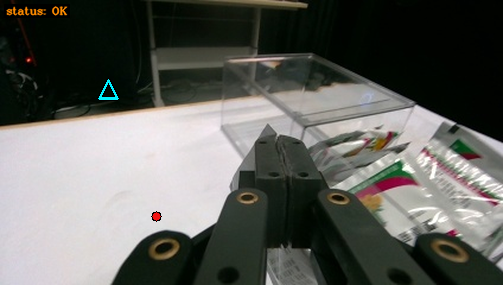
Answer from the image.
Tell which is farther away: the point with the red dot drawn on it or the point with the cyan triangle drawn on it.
The point with the cyan triangle drawn on it is the farther one.
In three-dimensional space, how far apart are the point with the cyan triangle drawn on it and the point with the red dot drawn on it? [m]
~1.54 m
